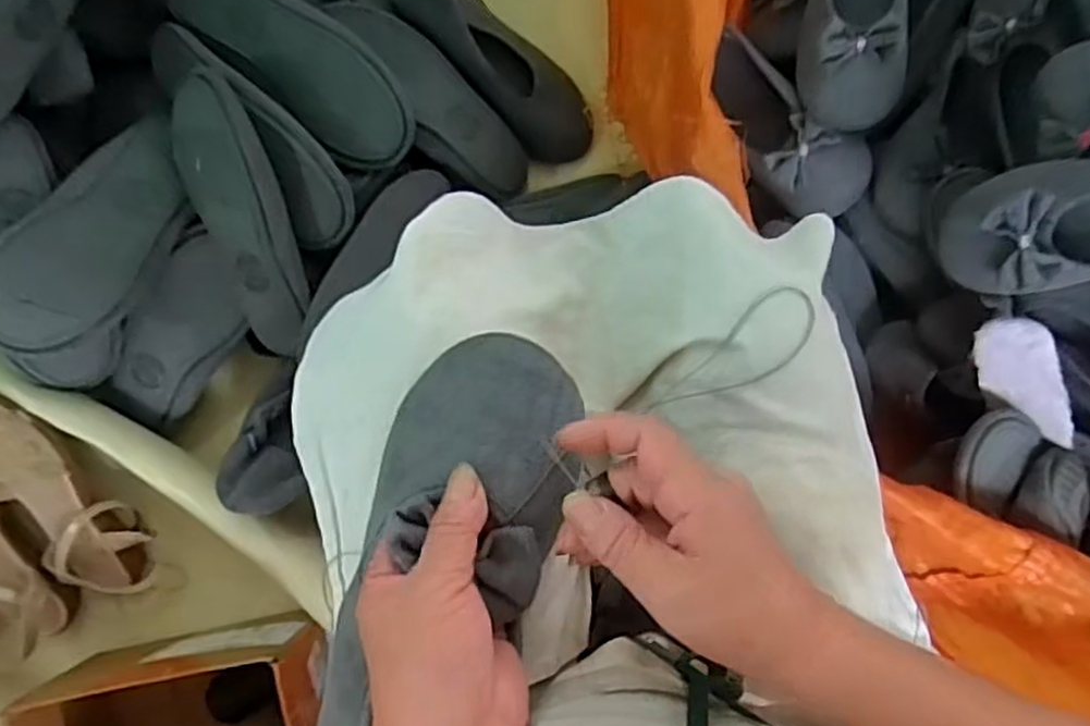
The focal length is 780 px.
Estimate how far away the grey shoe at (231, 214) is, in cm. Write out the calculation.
Edges: (183, 80), (301, 333)
Physical size across the view ≈ 24.0 cm
Apparent size = √((301 - 183)² + (333 - 80)²) = 279 px
Distance from the camera = focal length · physical size / apparent size = 780 · 24.0 / 279 = 67.1 cm
